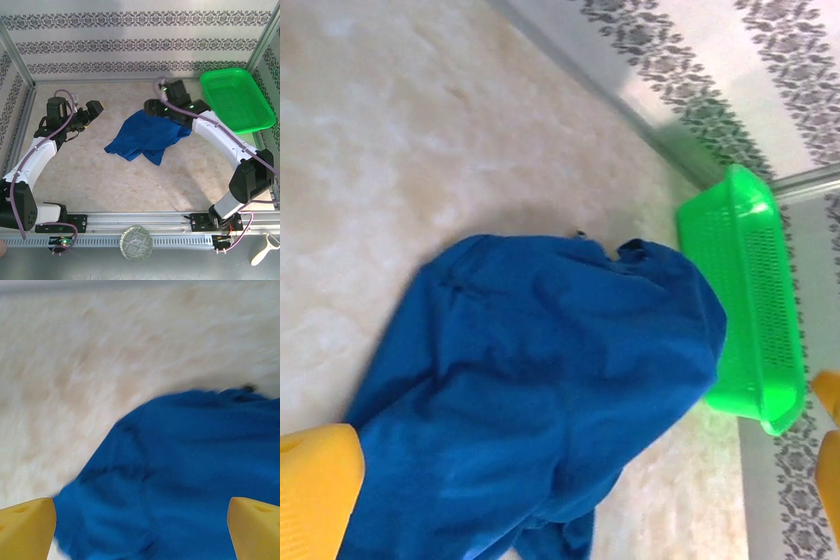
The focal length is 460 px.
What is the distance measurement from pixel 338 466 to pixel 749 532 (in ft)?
2.81

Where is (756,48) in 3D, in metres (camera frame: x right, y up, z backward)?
(0.233, 0.274, -0.529)

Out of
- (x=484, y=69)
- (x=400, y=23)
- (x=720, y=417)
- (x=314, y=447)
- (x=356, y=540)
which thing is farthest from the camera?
(x=720, y=417)

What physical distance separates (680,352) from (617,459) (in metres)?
0.10

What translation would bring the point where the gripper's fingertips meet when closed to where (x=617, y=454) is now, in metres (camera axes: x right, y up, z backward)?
(0.038, -0.097, -0.251)

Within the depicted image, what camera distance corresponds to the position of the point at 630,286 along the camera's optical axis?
39.3 cm

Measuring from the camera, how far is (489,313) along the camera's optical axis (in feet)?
1.10

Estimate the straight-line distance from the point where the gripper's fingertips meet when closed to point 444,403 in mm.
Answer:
209

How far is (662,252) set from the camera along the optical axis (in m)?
0.47

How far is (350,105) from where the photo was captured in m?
0.30

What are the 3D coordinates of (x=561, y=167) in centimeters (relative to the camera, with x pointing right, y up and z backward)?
(0.2, 11.5, -47.2)

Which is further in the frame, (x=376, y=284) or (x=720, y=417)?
(x=720, y=417)

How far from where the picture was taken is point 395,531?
255 mm

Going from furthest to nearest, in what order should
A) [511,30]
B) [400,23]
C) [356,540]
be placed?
[511,30]
[400,23]
[356,540]

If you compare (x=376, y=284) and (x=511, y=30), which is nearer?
(x=376, y=284)

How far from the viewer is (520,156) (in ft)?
1.39

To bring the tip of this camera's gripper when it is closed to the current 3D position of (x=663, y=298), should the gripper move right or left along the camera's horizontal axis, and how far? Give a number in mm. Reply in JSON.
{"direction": "right", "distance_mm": 88}

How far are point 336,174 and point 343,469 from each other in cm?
24.0

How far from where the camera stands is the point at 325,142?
285mm

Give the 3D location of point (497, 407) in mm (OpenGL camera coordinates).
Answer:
(-40, -83, -299)

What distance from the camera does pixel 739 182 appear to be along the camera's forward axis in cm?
66.9

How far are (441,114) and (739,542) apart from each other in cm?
70.7

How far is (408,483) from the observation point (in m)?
0.26

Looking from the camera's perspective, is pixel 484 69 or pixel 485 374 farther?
pixel 484 69

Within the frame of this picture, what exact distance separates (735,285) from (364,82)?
0.47m

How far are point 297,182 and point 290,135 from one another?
0.03 m

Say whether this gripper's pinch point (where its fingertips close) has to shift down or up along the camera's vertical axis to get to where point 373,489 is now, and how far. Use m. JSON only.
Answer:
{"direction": "down", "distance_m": 0.078}
